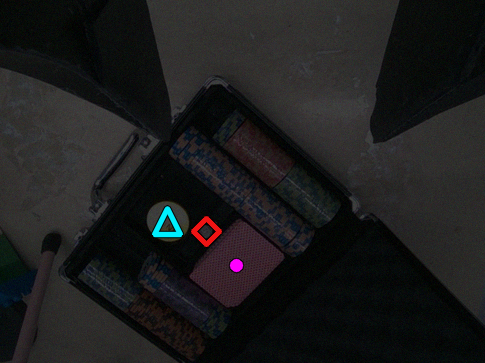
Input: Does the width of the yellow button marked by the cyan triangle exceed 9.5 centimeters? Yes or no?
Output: No
